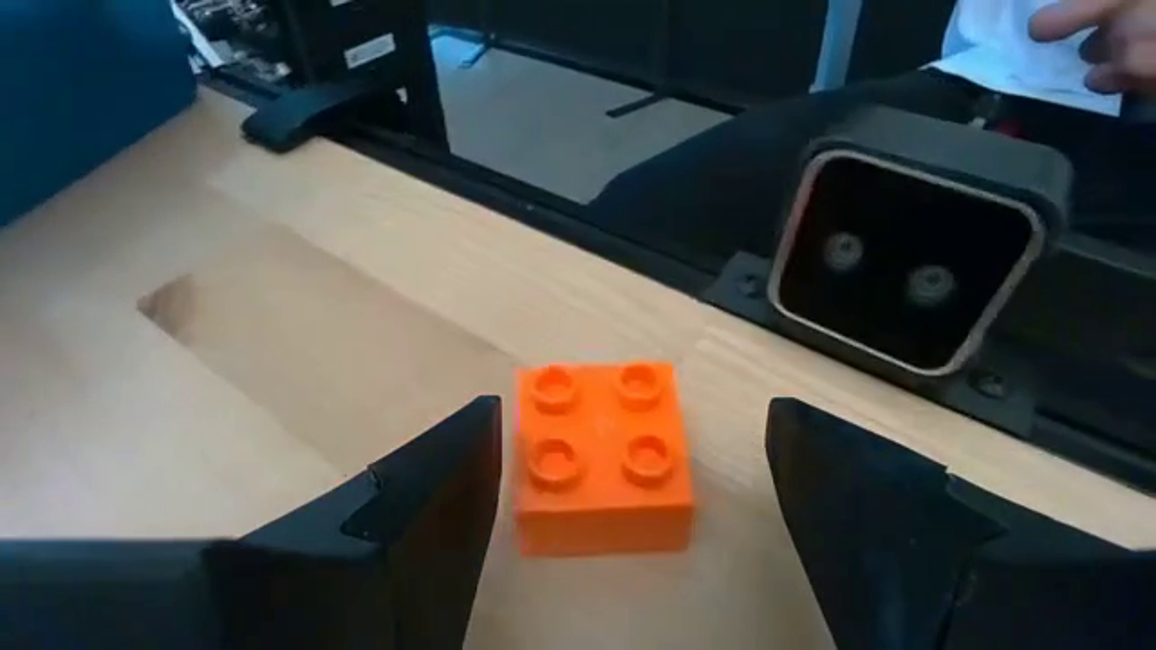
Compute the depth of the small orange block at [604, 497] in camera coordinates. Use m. 0.100 m
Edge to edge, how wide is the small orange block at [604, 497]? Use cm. 3.0 cm
